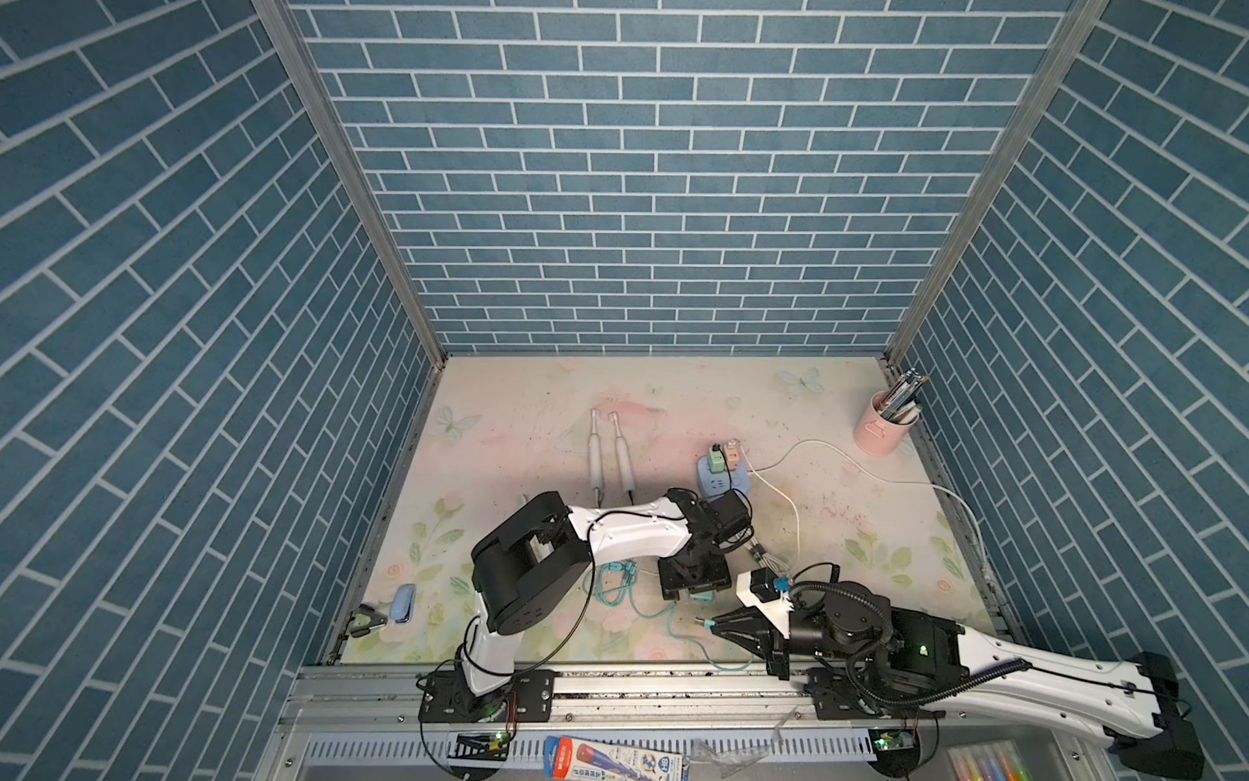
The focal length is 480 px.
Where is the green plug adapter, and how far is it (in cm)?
(716, 464), 94.9 cm
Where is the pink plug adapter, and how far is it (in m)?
(732, 448), 0.961 m
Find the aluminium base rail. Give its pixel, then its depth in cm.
(717, 714), 74.2 cm
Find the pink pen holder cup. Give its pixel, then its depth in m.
(886, 418), 1.001 m
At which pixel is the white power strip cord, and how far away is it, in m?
(863, 463), 1.036 m
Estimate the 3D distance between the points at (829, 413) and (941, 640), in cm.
63.1
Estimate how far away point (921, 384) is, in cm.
95.4
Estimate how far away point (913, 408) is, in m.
0.979
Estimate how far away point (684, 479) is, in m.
0.996
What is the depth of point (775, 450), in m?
1.052
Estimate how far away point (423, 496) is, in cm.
98.1
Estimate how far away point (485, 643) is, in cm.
54.7
